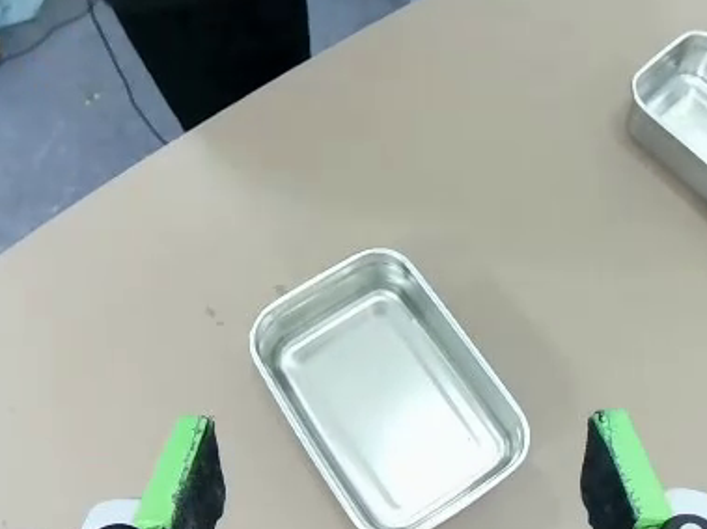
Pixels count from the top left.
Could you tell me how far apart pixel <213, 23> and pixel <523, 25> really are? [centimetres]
32.2 centimetres
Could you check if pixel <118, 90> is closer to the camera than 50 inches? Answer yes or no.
No
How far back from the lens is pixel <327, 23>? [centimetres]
178.7 centimetres
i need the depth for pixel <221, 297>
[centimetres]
52.6 centimetres
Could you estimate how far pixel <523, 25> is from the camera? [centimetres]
61.4 centimetres
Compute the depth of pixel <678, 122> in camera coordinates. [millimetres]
553 millimetres
